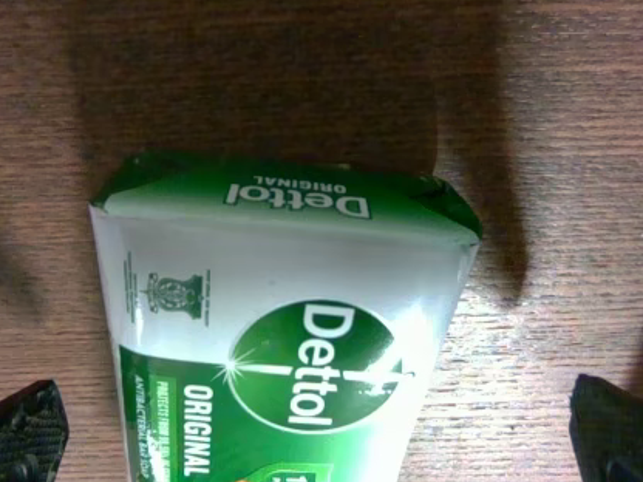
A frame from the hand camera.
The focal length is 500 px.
is the spot at pixel column 303, row 365 closer than 3.2 cm to the camera
Write 1 for yes and 0 for no. 0
Tell me the distance from the camera to the spot at pixel column 489, row 39. Use a full sentence. From the viewpoint of this photo, the spot at pixel column 489, row 39 is 8.1 cm away.
Looking at this photo, what's the depth of the spot at pixel column 56, row 257? Use a full sentence. The distance between the camera and the spot at pixel column 56, row 257 comes out to 9.8 cm.
Can you tell how far the spot at pixel column 299, row 294 is from the camera? Use a full sentence. From the viewpoint of this photo, the spot at pixel column 299, row 294 is 7.1 cm away.
Would you say the spot at pixel column 541, row 240 sits under 20 cm away from the camera? Write 1 for yes and 0 for no. 1
How far apart, point to point, are the spot at pixel column 214, row 407 and the spot at pixel column 299, row 294? Use a full sentence. As the crow flies, the spot at pixel column 214, row 407 to the spot at pixel column 299, row 294 is 2.6 cm.
